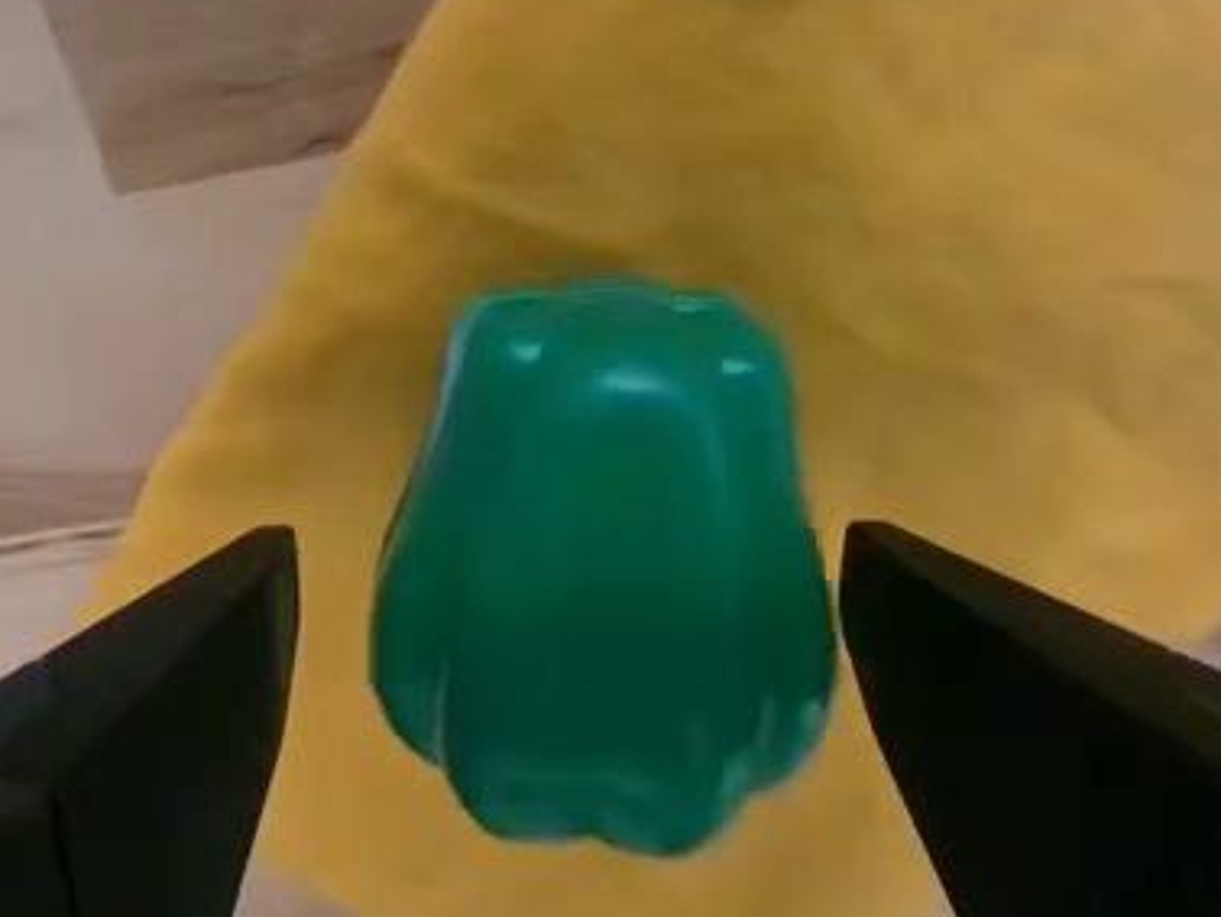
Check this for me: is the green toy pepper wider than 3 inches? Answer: no
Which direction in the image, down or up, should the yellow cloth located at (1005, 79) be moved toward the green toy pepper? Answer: down
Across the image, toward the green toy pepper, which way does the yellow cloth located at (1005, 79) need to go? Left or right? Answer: left
